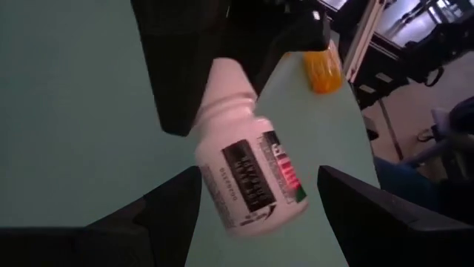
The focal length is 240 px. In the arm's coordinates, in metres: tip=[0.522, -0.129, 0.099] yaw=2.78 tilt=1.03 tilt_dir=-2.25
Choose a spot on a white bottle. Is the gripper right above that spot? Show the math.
White bottle: at (252, 182)
Where the gripper would land: (261, 177)
Offset right in the image ≈ -0.013 m
Offset up in the image ≈ -0.009 m
Image right, in the arm's axes = (cos(yaw), sin(yaw)) = (cos(2.78), sin(2.78)) = (-0.935, 0.354)
Image up, in the arm's axes = (-sin(yaw), cos(yaw)) = (-0.354, -0.935)
Move = offset right × image right + offset up × image up = -0.013 × (-0.935, 0.354) + (-0.009) × (-0.354, -0.935) = (0.015, 0.004) m
Goal = tip + move = (0.522, -0.129) + (0.015, 0.004) = (0.537, -0.125) m
Length of the move = √(0.015² + 0.004²) = 0.016 m
Lined up (within 0.02 m)? 0.016 < 0.02, so yes
